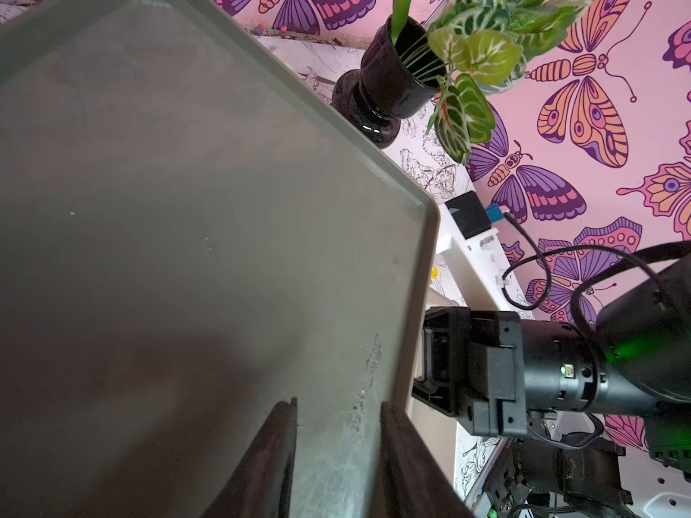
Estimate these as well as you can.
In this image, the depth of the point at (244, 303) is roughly 4.7 in.
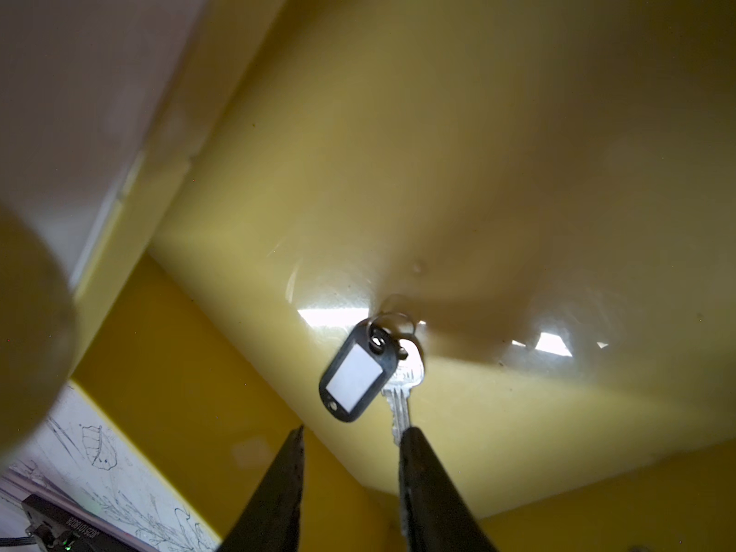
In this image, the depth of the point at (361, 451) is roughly 5.9 in.
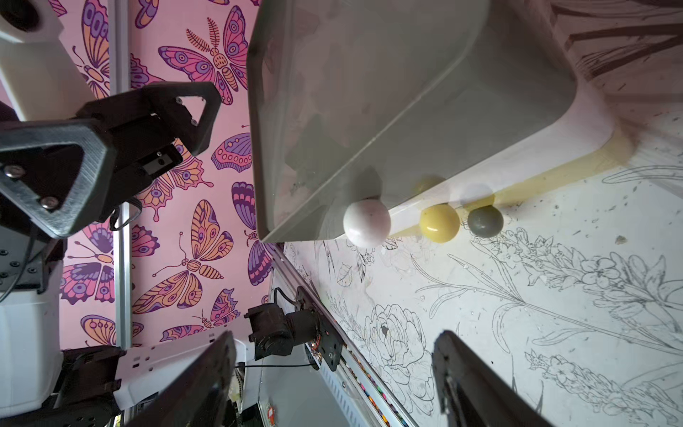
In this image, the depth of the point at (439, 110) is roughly 2.7 in.
